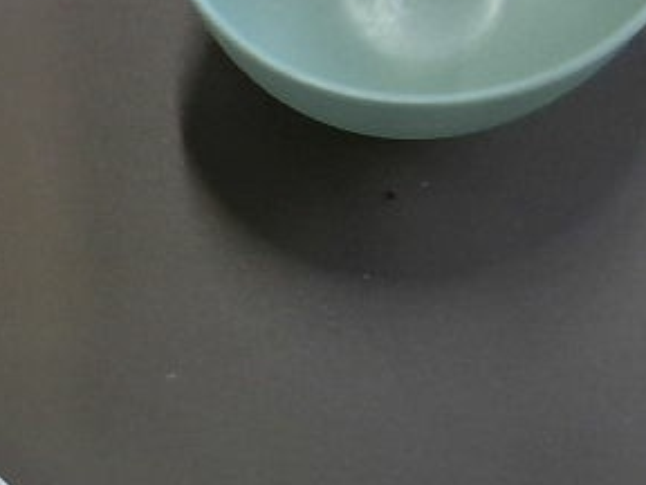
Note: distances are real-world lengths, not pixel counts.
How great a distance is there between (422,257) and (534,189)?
0.037m

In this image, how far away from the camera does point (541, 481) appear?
273 mm

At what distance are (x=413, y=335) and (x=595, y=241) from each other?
0.056 meters

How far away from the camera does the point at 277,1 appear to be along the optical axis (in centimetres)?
30.7

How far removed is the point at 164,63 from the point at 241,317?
0.280 feet

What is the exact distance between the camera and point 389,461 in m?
0.275

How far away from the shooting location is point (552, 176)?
0.305 meters

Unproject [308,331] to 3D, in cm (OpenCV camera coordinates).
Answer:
(-0.4, 2.5, 28.9)

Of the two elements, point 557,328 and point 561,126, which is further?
point 561,126

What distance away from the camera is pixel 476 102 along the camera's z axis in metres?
0.249

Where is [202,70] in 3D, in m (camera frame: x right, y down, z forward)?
(-0.037, -0.052, 0.320)

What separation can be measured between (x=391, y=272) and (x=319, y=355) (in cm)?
3.1

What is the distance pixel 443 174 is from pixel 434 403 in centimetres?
6.7

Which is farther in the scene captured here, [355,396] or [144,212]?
[144,212]

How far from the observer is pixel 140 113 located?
316 mm

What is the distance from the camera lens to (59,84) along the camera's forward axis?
1.049 ft

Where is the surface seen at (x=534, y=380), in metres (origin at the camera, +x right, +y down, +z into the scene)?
(0.056, 0.037, 0.283)

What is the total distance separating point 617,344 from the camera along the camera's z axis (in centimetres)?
28.7

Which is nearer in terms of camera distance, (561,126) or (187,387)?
(187,387)

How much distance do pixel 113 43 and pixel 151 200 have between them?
55 mm

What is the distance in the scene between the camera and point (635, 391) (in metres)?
0.282
